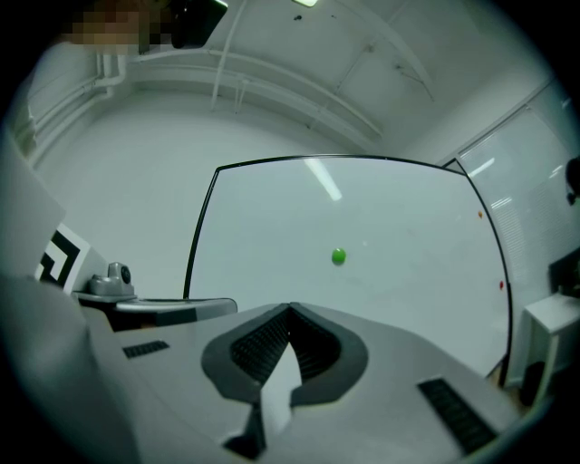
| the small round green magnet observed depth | 29.1 centimeters |
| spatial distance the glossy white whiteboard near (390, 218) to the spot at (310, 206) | 22.0 centimeters |
